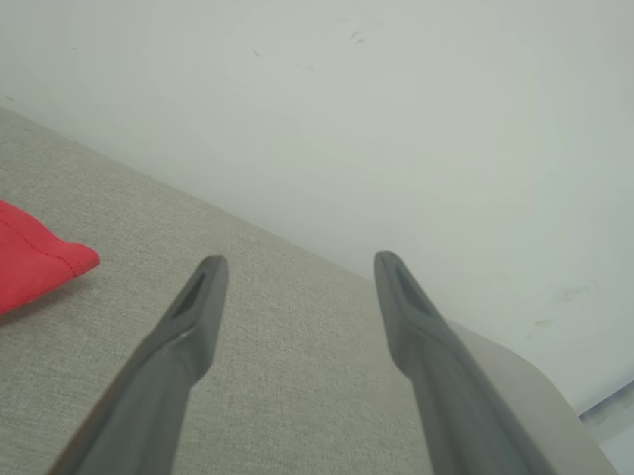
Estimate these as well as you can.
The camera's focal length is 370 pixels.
[request] does pixel (104,87) exceed 90 cm in distance from the camera
A. Yes
B. No
[reply] B
[request] What's the depth of pixel (334,274) in this frame?
A. 30 cm
B. 75 cm
C. 119 cm
D. 48 cm
[reply] D
[request] Roughly how far is pixel (155,3) from pixel (628,90) in the actual scene?
A. 44 cm
B. 125 cm
C. 26 cm
D. 74 cm
[reply] D
[request] distance camera pixel (628,90)
A. 113 cm
B. 60 cm
C. 17 cm
D. 32 cm
[reply] B
